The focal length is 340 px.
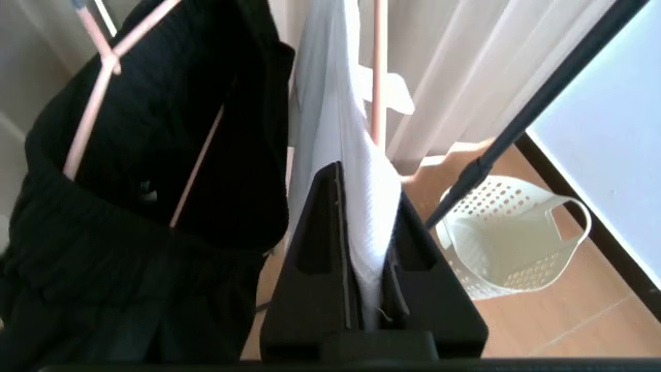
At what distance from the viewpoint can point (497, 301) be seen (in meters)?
1.150

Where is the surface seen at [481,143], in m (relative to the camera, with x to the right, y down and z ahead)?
(0.602, -0.154, 1.303)

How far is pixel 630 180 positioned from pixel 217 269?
4.408 feet

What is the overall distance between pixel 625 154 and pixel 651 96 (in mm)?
186

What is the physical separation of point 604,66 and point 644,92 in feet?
0.458

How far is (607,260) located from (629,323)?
21.8 centimetres

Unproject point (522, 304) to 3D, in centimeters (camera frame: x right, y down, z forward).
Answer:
(67.7, 42.6, 115.0)

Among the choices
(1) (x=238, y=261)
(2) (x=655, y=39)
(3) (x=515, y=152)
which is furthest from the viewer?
(3) (x=515, y=152)

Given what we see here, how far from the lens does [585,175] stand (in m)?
1.190

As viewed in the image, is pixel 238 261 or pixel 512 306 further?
pixel 512 306

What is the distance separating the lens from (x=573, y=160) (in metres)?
1.211

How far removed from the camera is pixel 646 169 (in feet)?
3.343

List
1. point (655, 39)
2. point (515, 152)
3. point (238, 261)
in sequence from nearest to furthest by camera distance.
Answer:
point (238, 261) < point (655, 39) < point (515, 152)

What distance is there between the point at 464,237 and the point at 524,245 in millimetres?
186

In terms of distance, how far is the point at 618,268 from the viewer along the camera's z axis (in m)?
1.197

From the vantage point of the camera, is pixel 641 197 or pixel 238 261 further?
pixel 641 197

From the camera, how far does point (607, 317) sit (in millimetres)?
1143

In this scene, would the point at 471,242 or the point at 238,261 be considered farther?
the point at 471,242

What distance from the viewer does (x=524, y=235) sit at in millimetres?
1058

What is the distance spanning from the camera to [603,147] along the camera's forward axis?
110.7cm

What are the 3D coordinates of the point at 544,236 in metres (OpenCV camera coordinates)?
(0.645, 0.161, 0.983)

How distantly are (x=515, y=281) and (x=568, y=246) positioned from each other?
19.0 centimetres

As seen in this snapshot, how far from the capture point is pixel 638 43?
957 mm
